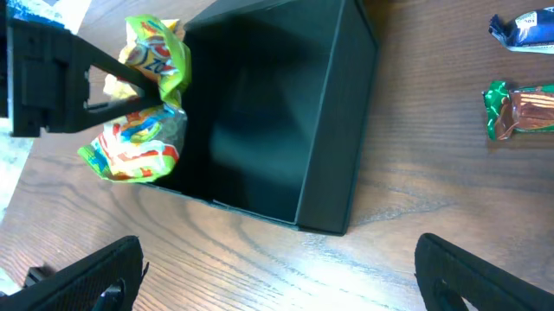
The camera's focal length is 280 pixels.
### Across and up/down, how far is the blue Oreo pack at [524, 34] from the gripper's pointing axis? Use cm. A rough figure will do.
right 16; up 7

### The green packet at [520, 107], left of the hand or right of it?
right

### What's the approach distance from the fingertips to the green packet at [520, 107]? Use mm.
98

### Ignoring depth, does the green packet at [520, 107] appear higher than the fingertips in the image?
yes

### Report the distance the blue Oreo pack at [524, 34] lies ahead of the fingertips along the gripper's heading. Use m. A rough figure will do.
0.12

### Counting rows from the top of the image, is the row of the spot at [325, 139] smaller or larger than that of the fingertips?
smaller

